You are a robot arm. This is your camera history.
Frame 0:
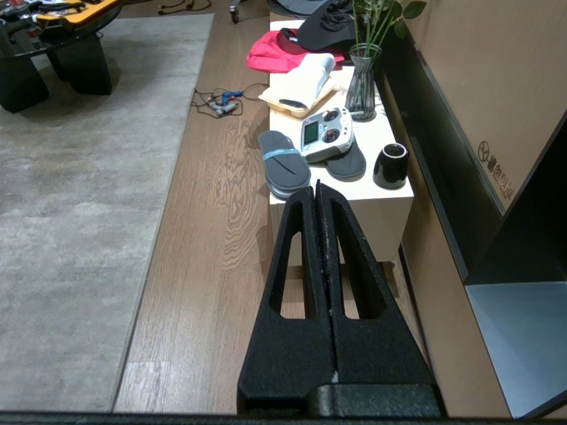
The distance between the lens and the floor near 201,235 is 1.45 m.
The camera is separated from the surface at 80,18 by 1.76 m.
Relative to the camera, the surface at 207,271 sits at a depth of 1.34 m.
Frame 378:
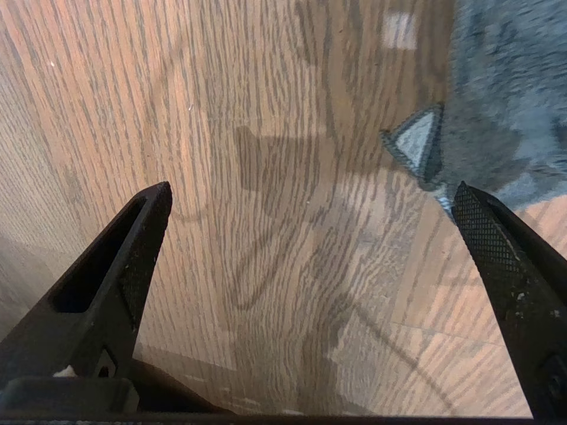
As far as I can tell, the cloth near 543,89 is 0.11 m from the camera.
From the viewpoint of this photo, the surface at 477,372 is 0.29 m away.
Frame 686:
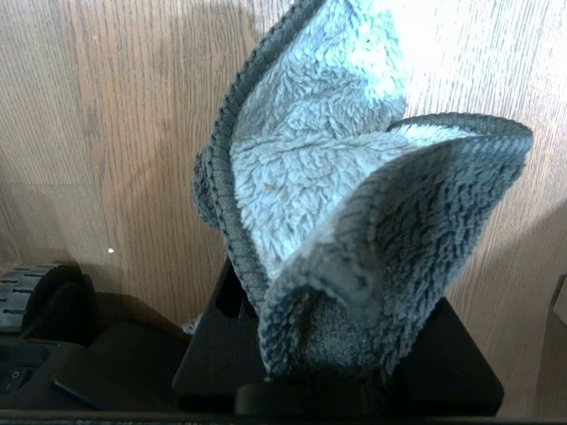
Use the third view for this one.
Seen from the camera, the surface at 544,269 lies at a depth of 0.51 m.
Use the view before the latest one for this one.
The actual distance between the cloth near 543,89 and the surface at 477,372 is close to 0.25 m.
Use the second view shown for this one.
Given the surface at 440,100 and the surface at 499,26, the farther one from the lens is the surface at 440,100.
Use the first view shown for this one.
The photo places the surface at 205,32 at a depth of 2.61 m.
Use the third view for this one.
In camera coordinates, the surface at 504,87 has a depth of 0.42 m.
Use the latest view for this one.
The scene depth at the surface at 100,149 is 0.46 m.
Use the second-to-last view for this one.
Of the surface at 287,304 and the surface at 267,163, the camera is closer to the surface at 267,163.
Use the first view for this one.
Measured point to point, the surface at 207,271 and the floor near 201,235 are 0.17 m apart.
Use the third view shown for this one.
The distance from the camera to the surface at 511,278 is 0.52 m.
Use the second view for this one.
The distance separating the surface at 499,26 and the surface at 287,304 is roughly 0.23 m.
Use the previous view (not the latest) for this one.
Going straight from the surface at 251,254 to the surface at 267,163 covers 0.08 m.
